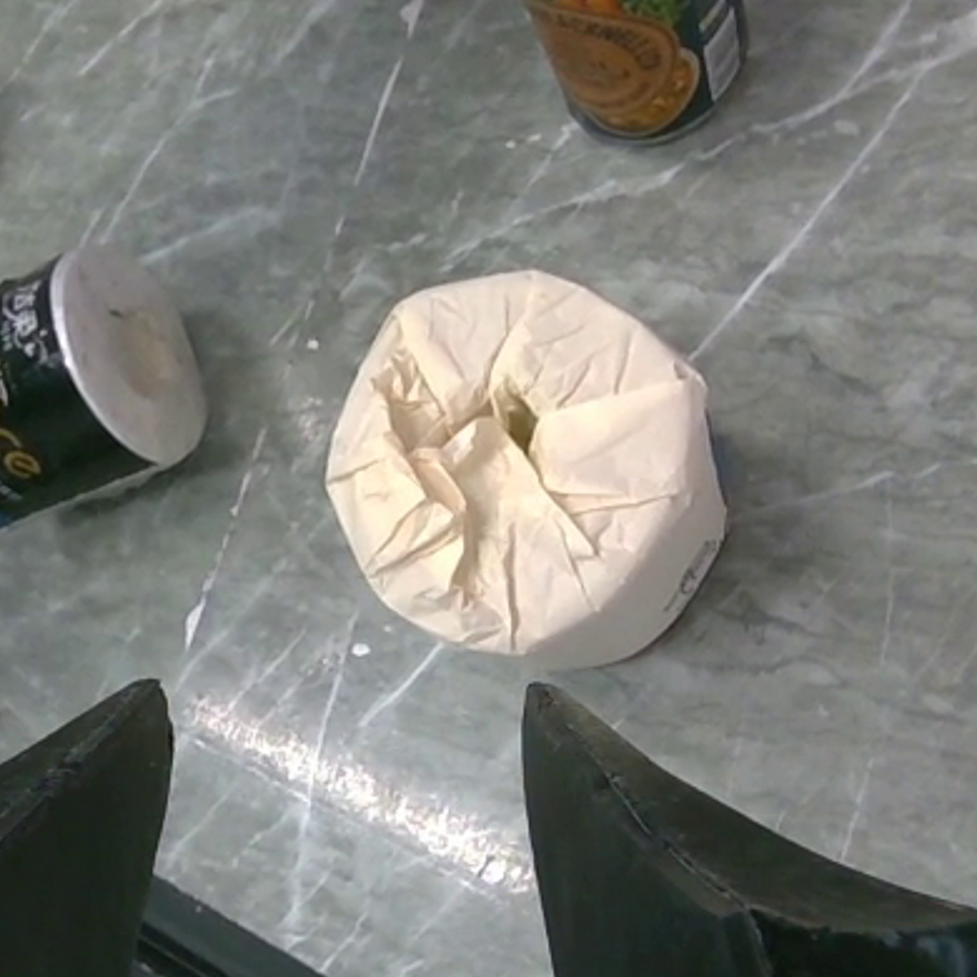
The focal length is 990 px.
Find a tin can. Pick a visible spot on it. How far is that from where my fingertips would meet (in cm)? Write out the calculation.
Where the fingertips would meet: at (341, 708), depth ≈ 14.9 cm
Tin can: at (645, 63), depth ≈ 34.5 cm
Forward = object depth - fingertip depth = 34.5 - 14.9 = 19.6 cm
Right of the fingertips ≈ 10.0 cm
Down from the fingertips ≈ -20.2 cm
Total distance = sqrt(forward^2 + right^2 + down^2) = sqrt(19.6^2 + 10.0^2 + (-20.2)^2) = 29.9 cm
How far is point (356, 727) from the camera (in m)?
0.420
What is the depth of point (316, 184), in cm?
46.1
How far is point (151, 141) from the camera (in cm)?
50.6
